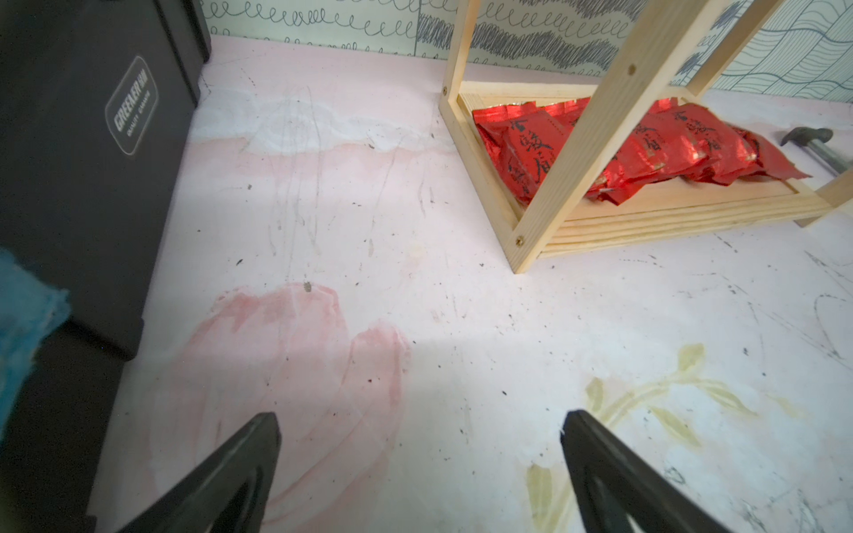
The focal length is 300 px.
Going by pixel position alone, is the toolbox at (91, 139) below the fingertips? no
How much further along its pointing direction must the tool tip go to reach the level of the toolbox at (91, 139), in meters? 0.061 m
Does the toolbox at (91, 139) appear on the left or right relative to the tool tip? left
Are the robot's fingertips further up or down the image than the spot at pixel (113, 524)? up
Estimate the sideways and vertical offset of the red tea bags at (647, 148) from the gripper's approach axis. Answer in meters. right 0.157 m / up 0.059 m
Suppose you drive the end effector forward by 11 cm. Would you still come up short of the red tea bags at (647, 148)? yes
